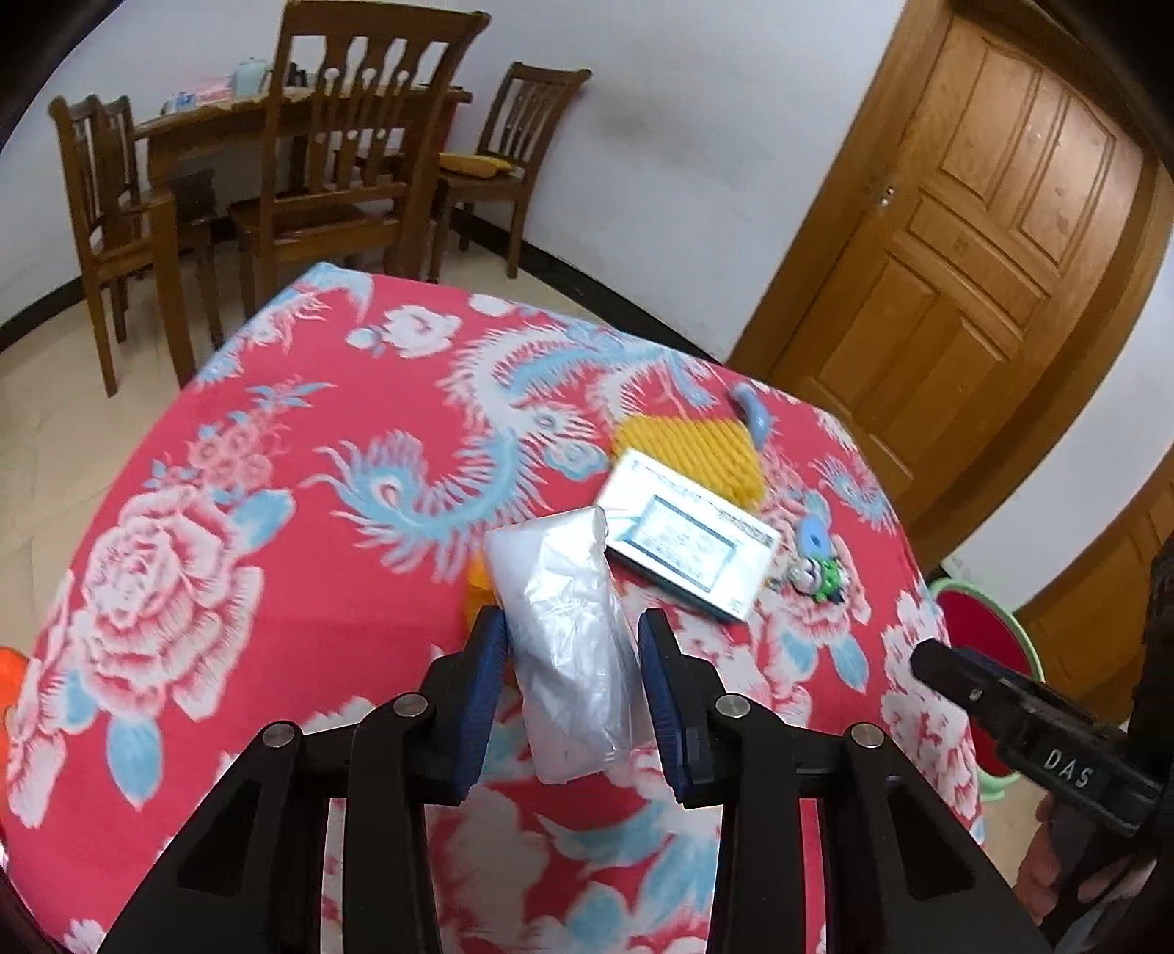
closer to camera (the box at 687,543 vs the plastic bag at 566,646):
the plastic bag
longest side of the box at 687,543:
9.1 centimetres
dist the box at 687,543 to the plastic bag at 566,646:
11.1 centimetres
